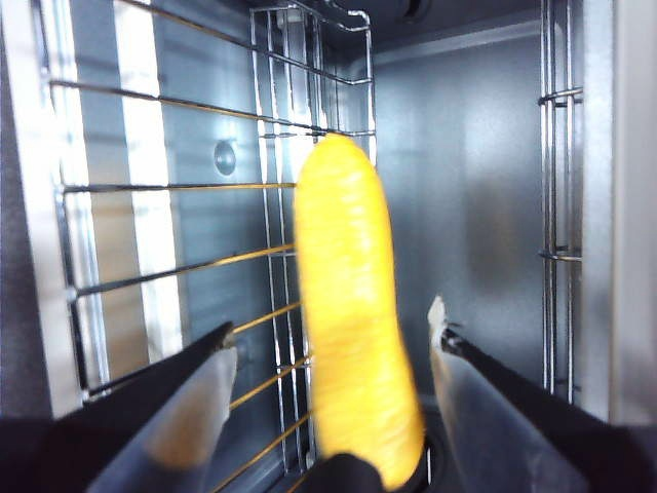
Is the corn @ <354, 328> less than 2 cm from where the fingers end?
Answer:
Yes
